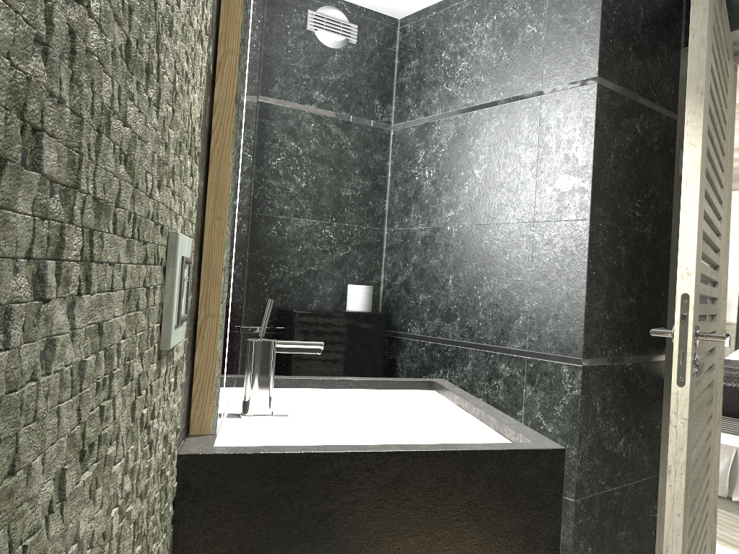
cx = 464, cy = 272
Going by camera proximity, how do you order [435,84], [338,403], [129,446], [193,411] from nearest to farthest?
1. [129,446]
2. [193,411]
3. [338,403]
4. [435,84]

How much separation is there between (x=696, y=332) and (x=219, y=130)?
1.41m

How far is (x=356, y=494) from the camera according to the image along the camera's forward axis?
3.22 ft

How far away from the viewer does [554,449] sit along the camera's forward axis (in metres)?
1.08

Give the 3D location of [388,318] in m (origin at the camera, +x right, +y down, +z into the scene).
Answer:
(-0.41, 0.25, 3.39)

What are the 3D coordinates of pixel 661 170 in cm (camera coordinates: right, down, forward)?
(90, -46, 286)

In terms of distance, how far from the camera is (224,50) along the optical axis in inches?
41.0

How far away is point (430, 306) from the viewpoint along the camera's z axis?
3147 millimetres

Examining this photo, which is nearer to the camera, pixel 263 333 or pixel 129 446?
pixel 129 446

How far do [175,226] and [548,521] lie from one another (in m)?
0.76

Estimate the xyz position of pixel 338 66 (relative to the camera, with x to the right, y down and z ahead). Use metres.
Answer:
(-0.65, -1.08, 3.29)

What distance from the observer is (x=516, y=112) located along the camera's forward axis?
2.81 metres

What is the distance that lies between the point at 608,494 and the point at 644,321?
75 centimetres

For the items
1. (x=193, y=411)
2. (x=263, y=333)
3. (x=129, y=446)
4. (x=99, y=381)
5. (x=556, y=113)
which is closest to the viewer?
(x=99, y=381)

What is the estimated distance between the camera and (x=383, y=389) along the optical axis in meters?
1.75

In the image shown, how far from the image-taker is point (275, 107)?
3103mm

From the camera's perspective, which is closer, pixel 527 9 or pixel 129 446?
pixel 129 446

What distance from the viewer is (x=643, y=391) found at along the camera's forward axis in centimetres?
279

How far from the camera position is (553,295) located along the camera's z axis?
2.60 metres

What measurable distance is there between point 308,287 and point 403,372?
2.15 ft

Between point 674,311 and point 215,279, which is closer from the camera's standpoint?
point 215,279

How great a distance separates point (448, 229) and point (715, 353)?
133 centimetres

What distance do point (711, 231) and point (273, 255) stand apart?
2.02 meters
